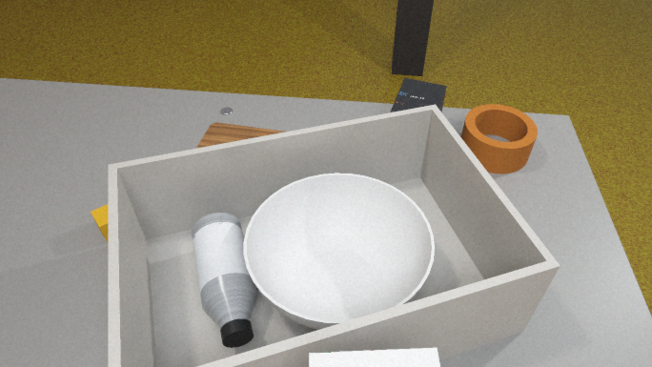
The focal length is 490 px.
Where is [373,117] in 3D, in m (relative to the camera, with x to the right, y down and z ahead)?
(0.057, -0.079, 0.583)

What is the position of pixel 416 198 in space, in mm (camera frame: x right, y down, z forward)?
(122, 20, 648)

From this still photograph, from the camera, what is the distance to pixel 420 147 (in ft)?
2.084

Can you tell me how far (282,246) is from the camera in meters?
0.564

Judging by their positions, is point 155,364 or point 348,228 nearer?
point 155,364

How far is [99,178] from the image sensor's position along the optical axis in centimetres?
68.6

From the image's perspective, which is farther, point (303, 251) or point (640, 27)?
point (640, 27)

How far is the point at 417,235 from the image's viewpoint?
537mm

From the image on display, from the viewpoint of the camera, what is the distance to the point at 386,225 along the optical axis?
1.885 ft

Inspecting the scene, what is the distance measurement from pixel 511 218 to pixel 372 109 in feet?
1.242

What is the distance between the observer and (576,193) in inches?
25.85

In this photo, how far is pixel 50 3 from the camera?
97.89 inches

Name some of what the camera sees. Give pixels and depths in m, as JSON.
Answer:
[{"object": "bottle", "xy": [224, 276], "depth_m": 0.496}, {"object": "bowl", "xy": [337, 249], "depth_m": 0.584}]

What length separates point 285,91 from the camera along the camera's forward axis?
76.76 inches

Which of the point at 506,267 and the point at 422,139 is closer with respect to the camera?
the point at 506,267

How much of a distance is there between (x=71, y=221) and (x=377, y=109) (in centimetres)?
46.8

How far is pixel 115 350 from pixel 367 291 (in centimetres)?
26.2

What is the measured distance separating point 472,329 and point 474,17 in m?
2.275
